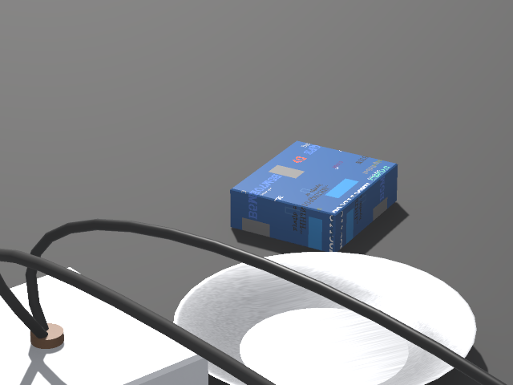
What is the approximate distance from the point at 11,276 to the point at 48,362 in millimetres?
199

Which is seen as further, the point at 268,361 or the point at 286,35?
the point at 286,35

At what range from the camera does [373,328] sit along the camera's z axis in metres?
1.005

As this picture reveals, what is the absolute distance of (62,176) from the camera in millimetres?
1190

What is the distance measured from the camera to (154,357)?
2.891ft

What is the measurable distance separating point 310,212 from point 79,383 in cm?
26.7

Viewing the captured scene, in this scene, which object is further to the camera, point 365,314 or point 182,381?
point 182,381

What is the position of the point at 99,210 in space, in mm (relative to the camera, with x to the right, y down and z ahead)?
(-96, 11, 1146)

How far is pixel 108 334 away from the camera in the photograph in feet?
2.954

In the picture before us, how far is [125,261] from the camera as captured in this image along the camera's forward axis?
42.71 inches

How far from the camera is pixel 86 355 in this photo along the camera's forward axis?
34.75 inches

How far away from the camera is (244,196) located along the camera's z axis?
1109 millimetres

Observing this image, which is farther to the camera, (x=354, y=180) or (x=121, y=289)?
(x=354, y=180)

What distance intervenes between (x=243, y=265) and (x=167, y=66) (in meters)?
0.355

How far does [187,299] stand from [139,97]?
335 millimetres

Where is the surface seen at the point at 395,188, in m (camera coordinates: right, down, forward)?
(0.086, -0.003, 1.149)

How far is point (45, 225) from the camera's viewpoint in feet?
3.700
